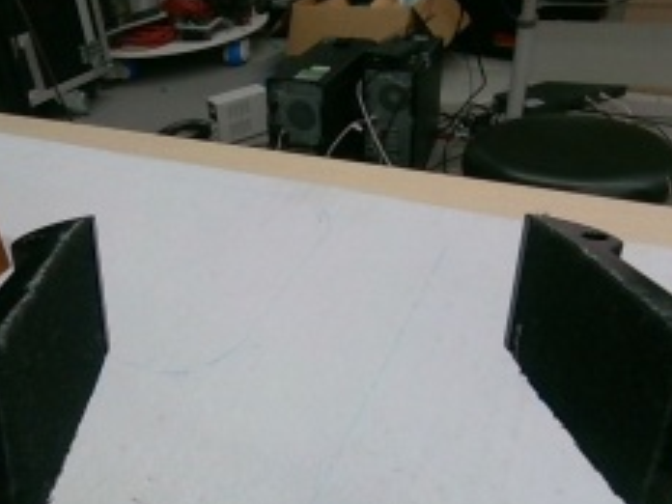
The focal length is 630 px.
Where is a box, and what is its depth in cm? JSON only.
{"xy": [354, 10], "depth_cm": 261.4}
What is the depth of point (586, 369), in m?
0.09
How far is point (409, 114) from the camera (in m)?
1.72
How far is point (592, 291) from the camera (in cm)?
8.7
